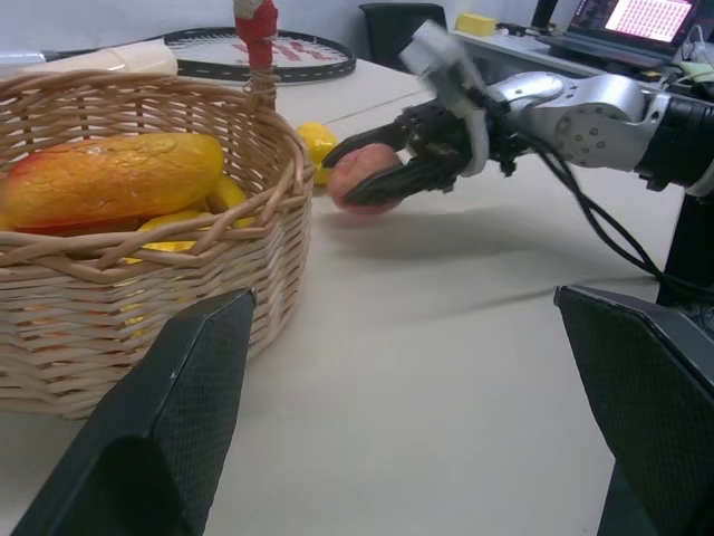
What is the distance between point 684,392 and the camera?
0.063 m

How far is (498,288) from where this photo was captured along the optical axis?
1.087ft

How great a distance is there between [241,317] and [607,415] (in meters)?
0.073

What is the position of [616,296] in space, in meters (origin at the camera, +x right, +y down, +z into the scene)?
(0.051, 0.005, 0.085)

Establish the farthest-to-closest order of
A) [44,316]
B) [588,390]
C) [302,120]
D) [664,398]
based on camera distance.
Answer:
[302,120] > [44,316] > [588,390] > [664,398]

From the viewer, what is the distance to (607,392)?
0.081 m

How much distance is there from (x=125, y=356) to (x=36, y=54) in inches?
24.60

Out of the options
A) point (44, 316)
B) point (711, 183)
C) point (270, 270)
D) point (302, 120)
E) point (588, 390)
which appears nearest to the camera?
point (588, 390)

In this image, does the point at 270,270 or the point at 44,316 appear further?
the point at 270,270

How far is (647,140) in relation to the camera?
1.007 feet

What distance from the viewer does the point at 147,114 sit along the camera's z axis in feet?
0.973

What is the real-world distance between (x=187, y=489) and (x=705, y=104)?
38.9 centimetres

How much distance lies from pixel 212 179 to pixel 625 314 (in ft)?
0.766

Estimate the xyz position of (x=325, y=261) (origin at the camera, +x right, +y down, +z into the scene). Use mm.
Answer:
(-22, -6, 333)

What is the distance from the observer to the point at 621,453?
0.253 ft

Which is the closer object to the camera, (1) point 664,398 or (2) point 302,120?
(1) point 664,398

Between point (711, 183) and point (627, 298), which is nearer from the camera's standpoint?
point (627, 298)

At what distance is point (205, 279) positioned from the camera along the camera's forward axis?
0.602ft

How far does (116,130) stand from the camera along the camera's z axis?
296 millimetres

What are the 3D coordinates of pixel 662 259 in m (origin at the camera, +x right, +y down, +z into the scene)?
(0.271, -0.009, 0.385)

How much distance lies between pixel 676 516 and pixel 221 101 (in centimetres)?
29.9

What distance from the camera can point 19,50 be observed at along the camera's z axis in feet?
2.098
